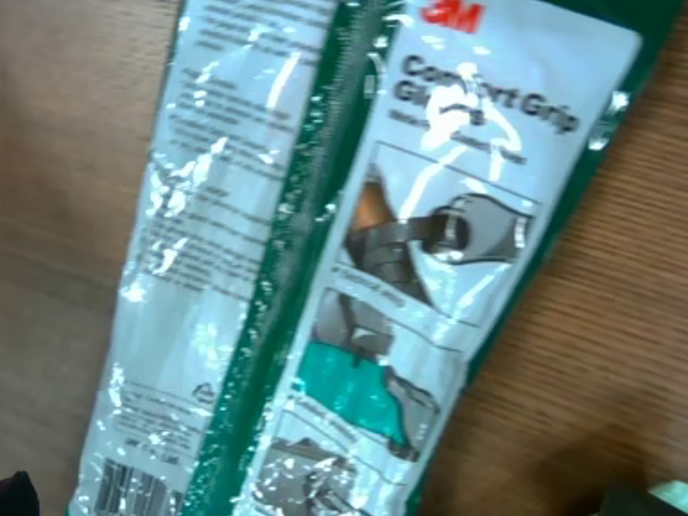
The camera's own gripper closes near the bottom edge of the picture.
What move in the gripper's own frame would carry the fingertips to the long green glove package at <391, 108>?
Right: 0.8 inches / up: 2.0 inches / forward: 4.0 inches.
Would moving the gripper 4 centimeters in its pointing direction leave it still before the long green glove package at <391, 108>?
Yes.
